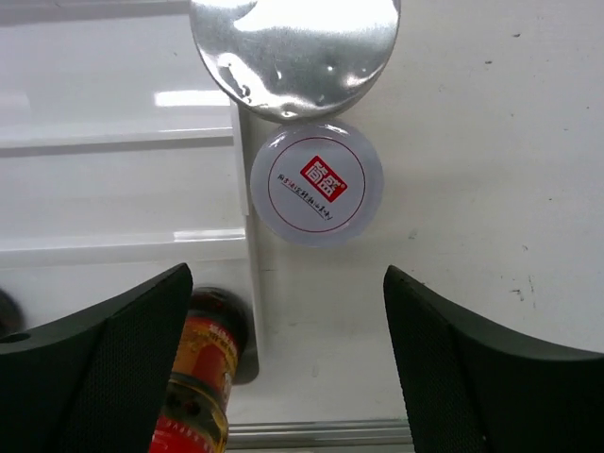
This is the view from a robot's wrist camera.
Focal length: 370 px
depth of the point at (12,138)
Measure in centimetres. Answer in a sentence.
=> Measured from the camera, the point at (12,138) is 24.6 cm away.
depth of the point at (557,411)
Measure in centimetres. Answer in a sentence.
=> Measured from the camera, the point at (557,411) is 5.3 cm away.
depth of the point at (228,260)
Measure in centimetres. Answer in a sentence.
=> Measured from the camera, the point at (228,260) is 28.1 cm away.
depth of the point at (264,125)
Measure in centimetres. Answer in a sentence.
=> Measured from the camera, the point at (264,125) is 25.0 cm away.
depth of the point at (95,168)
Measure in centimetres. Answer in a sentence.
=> Measured from the camera, the point at (95,168) is 25.5 cm away.
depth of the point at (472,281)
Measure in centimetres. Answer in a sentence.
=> Measured from the camera, the point at (472,281) is 29.1 cm away.
